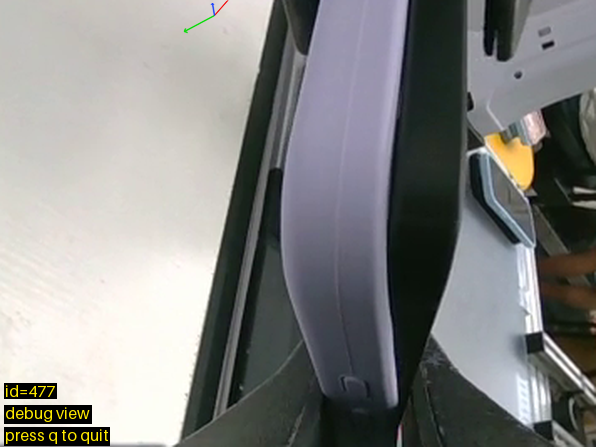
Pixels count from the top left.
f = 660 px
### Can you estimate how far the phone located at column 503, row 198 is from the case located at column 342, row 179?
Around 33.8in, point to point.

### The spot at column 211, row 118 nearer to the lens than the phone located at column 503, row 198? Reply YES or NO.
YES

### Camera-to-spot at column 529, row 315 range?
Looks like 35.7in.

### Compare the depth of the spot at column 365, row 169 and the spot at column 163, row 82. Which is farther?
The spot at column 163, row 82, by depth.

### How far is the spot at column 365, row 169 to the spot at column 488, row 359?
The distance is about 28.6in.

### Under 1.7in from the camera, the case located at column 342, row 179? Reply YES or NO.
NO

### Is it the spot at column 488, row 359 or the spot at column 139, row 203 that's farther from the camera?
The spot at column 488, row 359 is the farther one.

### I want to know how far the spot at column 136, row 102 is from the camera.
The camera is 16.4in from the spot at column 136, row 102.

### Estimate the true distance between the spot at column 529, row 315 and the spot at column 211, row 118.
My estimate is 24.4in.

